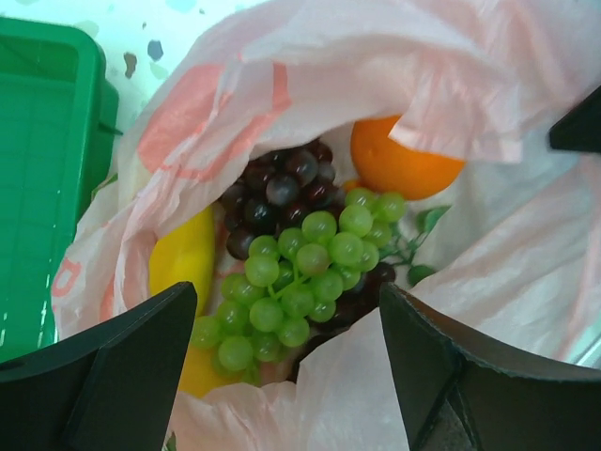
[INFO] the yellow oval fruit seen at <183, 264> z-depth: 221 millimeters
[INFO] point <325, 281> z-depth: 201 millimeters
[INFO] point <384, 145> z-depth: 217 millimeters
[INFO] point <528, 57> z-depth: 183 millimeters
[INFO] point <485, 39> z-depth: 179 millimeters
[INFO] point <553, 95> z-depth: 193 millimeters
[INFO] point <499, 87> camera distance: 138 millimeters
